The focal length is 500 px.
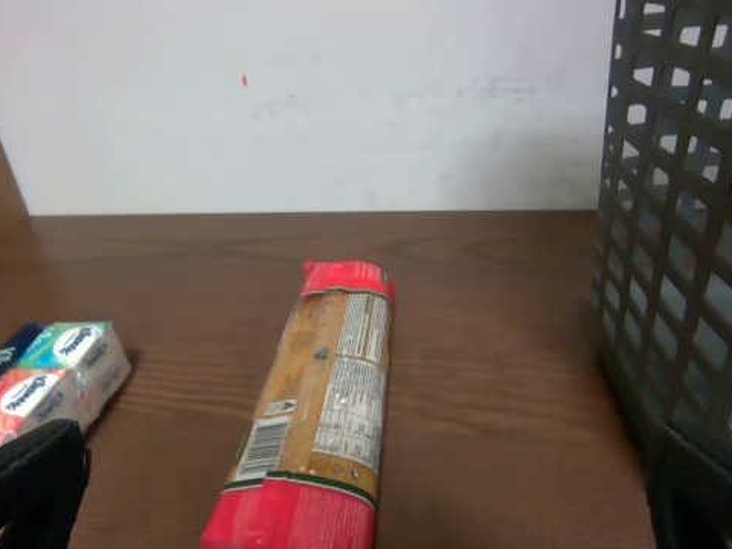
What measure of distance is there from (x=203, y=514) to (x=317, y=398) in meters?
0.10

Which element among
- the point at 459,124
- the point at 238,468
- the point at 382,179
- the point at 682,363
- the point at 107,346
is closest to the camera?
the point at 682,363

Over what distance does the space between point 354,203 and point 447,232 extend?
12.7cm

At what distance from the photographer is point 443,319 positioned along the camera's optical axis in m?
0.44

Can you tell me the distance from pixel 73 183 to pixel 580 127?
0.64 m

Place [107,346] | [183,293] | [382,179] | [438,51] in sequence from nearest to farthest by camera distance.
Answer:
1. [107,346]
2. [183,293]
3. [438,51]
4. [382,179]

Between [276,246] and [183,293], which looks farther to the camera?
[276,246]

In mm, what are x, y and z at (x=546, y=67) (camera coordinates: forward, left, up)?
(531, -187, 215)

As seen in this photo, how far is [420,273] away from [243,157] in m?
0.27

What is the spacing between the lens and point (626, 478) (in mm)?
90

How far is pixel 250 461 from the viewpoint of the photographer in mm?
283

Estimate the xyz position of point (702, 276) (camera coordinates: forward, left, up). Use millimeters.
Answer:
(217, -140, -1)

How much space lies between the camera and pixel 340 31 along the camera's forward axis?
52.4cm

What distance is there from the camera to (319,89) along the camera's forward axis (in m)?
0.56

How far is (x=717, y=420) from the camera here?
0.22 m

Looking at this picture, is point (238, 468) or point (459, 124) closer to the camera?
point (238, 468)

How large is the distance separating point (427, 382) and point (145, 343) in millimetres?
244

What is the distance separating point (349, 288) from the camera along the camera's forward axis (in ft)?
1.36

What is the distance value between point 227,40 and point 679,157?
1.550 ft

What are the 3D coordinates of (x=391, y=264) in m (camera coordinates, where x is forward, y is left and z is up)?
(0.521, -0.025, 0.010)

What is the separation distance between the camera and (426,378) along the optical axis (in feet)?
1.23

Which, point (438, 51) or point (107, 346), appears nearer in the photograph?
point (107, 346)

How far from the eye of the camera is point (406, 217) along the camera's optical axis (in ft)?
2.01
